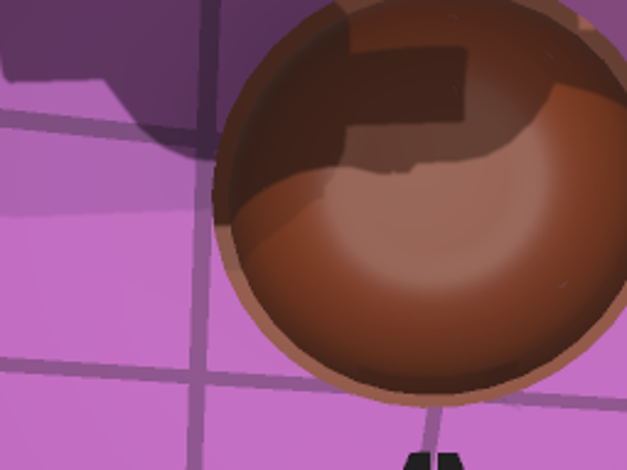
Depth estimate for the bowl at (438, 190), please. 16.7 centimetres
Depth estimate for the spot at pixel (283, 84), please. 15.1 centimetres
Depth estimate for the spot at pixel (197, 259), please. 18.0 centimetres
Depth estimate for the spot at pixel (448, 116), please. 16.2 centimetres
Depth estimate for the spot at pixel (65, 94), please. 16.9 centimetres
